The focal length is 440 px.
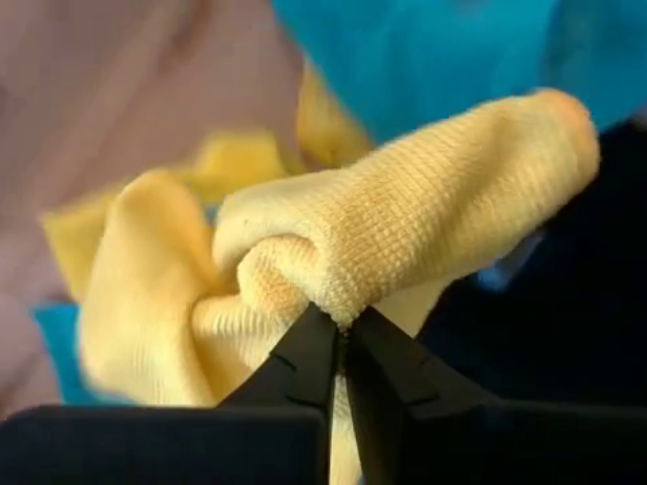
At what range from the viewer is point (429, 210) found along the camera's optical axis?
0.094 meters

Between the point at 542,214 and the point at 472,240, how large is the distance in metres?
0.018

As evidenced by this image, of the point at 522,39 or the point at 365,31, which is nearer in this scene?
the point at 522,39

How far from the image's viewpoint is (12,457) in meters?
0.034

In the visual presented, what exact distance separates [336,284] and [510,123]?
0.058 m

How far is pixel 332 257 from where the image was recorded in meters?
0.089

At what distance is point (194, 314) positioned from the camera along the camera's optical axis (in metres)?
0.123

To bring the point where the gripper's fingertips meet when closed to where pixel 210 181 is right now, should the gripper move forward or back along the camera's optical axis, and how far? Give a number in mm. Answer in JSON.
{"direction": "forward", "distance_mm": 108}

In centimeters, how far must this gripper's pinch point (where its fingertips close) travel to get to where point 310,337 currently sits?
3.0

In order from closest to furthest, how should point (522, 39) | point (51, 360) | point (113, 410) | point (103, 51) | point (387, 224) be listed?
point (113, 410), point (387, 224), point (522, 39), point (103, 51), point (51, 360)

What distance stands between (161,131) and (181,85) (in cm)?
2.8

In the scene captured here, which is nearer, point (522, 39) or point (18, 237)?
point (522, 39)

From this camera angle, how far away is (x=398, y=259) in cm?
9.2

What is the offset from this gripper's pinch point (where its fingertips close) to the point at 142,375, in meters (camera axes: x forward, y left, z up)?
(0.019, 0.059, -0.020)

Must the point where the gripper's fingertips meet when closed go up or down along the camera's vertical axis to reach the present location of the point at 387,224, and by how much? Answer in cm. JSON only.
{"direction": "up", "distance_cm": 2.4}

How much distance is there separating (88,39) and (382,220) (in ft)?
0.709

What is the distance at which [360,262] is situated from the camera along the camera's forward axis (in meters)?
0.089

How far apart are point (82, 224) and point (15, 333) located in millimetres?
84

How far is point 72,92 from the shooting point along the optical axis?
226 millimetres

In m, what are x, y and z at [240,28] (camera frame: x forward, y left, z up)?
(0.246, 0.047, 0.122)

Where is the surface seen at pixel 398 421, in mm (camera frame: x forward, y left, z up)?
(62, -11, -25)

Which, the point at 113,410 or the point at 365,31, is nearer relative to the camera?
the point at 113,410

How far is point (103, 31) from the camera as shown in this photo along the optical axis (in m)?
0.225

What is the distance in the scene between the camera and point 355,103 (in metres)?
0.246

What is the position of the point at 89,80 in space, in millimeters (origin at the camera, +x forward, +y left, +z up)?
(228, 126, 88)

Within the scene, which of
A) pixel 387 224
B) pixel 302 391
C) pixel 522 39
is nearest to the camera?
pixel 302 391
